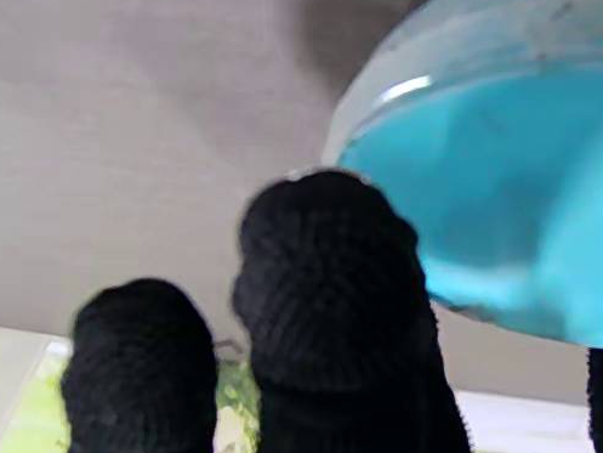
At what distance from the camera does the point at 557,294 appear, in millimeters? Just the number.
104
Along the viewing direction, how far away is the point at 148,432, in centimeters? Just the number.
9.1
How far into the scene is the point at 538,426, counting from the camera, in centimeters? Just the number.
39.0
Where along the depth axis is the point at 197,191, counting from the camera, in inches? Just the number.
7.1
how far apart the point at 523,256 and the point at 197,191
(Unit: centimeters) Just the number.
10.2
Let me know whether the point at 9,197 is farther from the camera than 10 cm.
Yes
